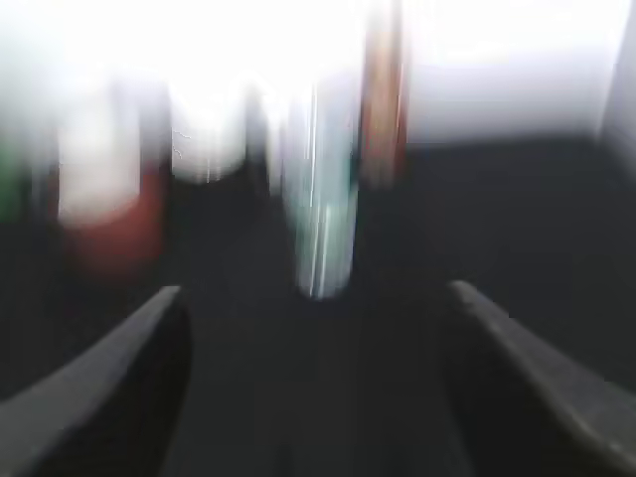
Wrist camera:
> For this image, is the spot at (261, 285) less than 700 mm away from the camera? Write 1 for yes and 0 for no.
1
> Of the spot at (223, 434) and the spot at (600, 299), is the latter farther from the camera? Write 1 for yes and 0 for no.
1
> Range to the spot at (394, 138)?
Approximately 599 mm.
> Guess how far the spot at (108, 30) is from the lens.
Approximately 581 mm.
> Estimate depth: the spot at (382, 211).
Approximately 502 mm.
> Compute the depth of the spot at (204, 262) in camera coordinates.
Approximately 462 mm.
